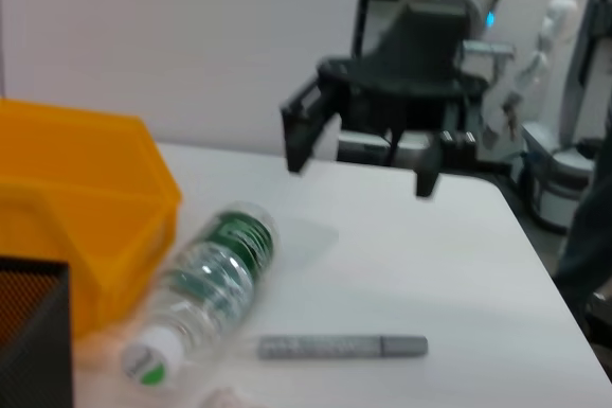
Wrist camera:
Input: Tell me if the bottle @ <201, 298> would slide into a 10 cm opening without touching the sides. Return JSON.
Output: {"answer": true}
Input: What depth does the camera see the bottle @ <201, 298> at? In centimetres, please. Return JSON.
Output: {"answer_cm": 39.5}
